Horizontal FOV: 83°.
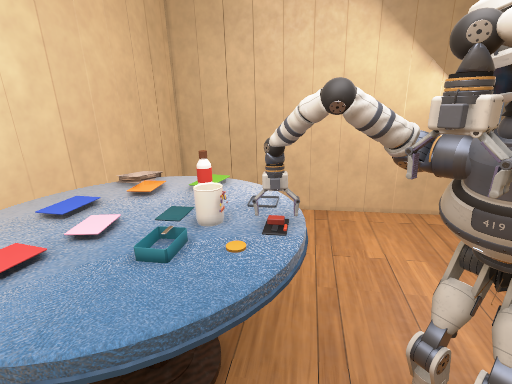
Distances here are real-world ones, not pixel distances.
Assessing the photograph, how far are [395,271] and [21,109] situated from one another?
2.387 m

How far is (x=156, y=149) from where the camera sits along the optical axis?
2696mm

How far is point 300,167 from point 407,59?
4.405ft

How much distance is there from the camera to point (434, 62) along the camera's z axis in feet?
8.203

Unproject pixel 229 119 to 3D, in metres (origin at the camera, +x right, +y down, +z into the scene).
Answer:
(-0.274, -0.750, 2.973)

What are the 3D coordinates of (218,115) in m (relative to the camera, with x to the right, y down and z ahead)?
(-0.389, -0.794, 2.981)

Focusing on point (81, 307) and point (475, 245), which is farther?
point (475, 245)

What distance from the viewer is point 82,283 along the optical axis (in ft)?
2.278

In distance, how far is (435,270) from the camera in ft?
6.446

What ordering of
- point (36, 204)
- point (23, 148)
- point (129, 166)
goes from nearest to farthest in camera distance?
point (36, 204), point (23, 148), point (129, 166)

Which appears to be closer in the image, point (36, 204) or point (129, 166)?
point (36, 204)

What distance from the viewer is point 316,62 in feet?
8.750

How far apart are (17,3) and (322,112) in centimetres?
164.5

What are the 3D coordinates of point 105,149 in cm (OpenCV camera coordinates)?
(-106.0, -29.9, 202.3)

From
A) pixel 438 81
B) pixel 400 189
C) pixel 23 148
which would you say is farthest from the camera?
pixel 400 189

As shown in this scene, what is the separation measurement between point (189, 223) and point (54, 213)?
53.0cm

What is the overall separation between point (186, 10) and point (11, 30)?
1741 millimetres

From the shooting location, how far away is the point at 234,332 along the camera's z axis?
1.485 meters

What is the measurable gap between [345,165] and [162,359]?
265.5 cm

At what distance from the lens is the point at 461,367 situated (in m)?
1.259

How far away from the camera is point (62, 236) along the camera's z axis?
37.35 inches

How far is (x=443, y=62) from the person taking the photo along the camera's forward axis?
248.8 cm

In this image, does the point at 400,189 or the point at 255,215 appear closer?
the point at 255,215
